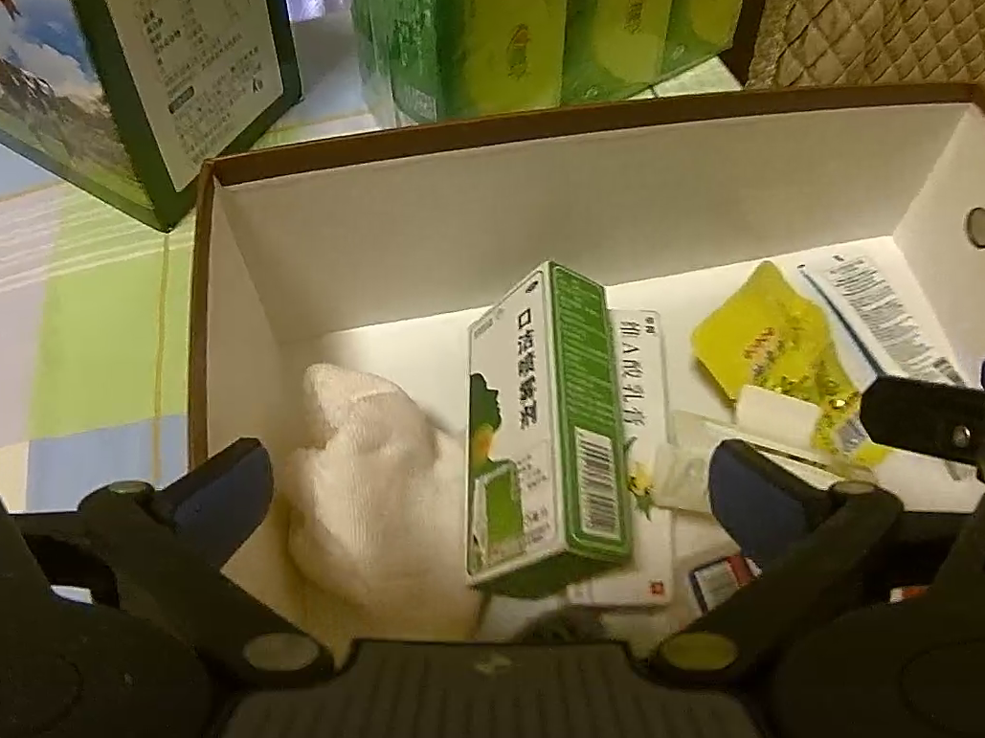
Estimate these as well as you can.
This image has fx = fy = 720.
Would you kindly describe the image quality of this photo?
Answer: Slightly soft and grainy
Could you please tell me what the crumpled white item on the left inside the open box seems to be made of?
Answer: Soft, ribbed fabric
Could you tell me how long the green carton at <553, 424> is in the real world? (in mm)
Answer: About 119 mm.
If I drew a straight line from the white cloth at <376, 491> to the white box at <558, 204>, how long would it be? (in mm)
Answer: About 126 mm.
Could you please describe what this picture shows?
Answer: A dark gripper is positioned over an open box with a white interior holding a crumpled white cloth, small medicine-style cartons and packets, with green packages and a checked tablecloth behind it.
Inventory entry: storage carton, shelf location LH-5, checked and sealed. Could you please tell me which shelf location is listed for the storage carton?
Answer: The storage carton's shelf location is LH-5.
